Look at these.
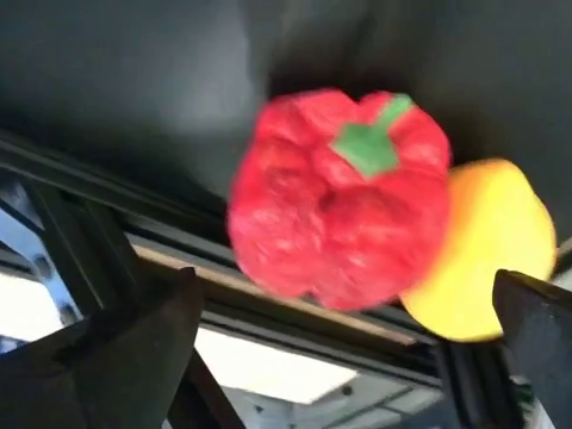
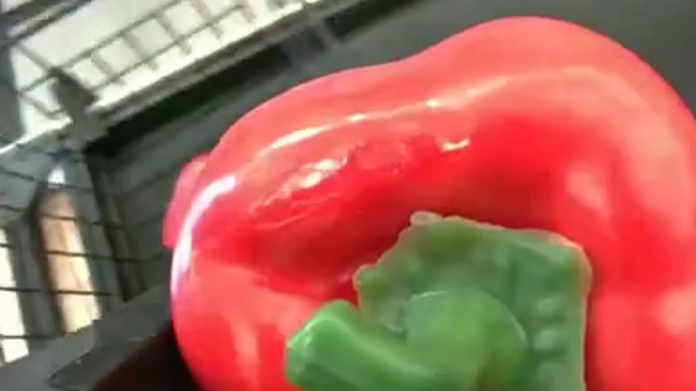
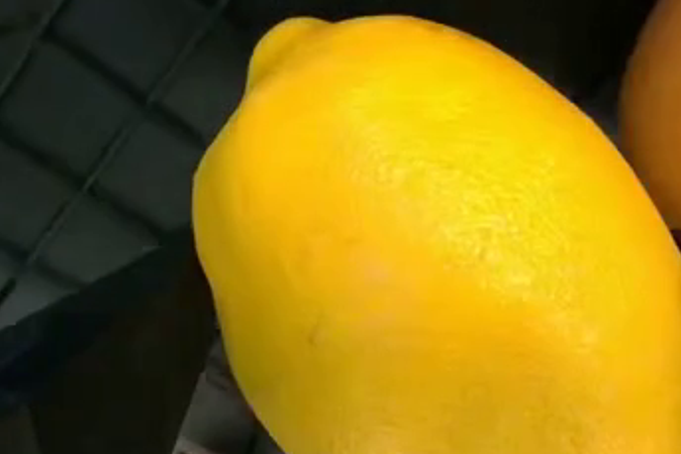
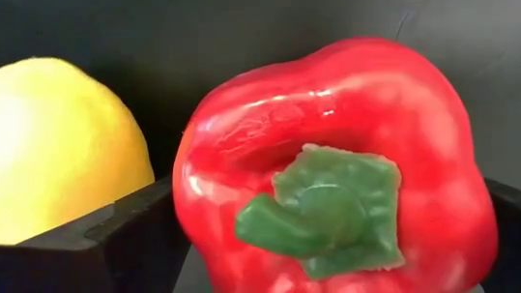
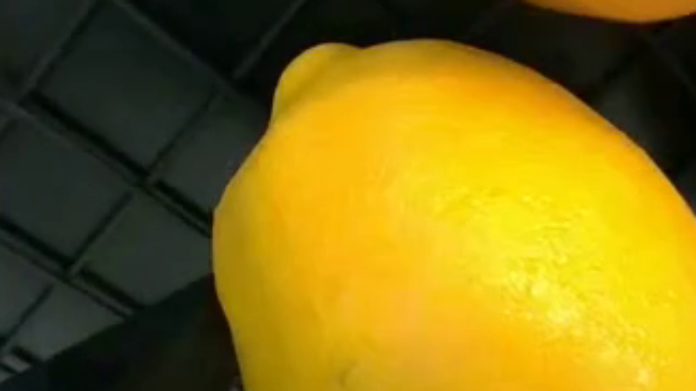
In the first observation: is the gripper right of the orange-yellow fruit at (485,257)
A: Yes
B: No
B
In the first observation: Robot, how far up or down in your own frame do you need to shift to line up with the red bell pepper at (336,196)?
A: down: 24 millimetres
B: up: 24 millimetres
B
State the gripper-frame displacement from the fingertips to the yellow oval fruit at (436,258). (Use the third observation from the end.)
left: 6 millimetres / up: 19 millimetres / back: 30 millimetres
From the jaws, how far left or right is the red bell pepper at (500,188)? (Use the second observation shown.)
right: 2 millimetres
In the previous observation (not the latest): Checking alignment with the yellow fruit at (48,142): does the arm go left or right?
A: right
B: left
B
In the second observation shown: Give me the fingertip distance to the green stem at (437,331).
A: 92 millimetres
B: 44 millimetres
B
